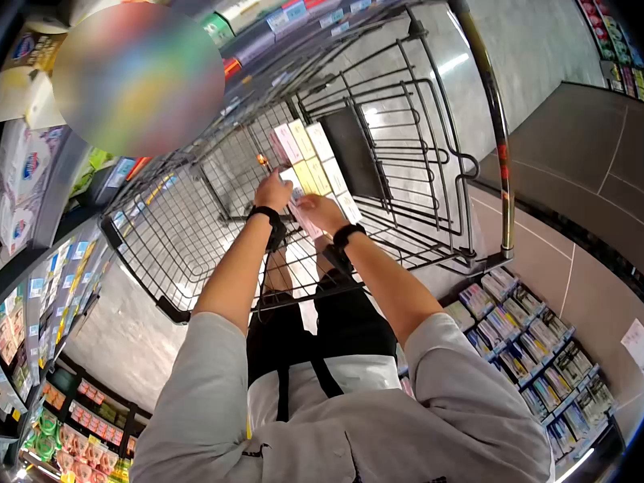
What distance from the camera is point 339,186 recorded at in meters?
0.633

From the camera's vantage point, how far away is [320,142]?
578 millimetres

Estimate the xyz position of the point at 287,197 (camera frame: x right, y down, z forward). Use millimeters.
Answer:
(-75, -95, 527)

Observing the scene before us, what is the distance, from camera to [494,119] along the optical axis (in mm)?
286

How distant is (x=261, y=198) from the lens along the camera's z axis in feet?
1.707

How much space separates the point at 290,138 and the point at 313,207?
0.637ft

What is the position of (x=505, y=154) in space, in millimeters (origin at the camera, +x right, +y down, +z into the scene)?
(305, -142, 306)

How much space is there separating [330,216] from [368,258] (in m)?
0.136

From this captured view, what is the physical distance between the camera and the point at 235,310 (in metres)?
0.323

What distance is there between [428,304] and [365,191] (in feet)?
1.134

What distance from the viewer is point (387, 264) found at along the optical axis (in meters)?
0.367

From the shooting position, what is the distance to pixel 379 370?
1.715ft

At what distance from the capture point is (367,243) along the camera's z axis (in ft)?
1.368

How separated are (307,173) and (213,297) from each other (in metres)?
0.404

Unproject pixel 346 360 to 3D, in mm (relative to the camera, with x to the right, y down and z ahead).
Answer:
(61, 277, 531)

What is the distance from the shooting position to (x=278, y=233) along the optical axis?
50.3 centimetres
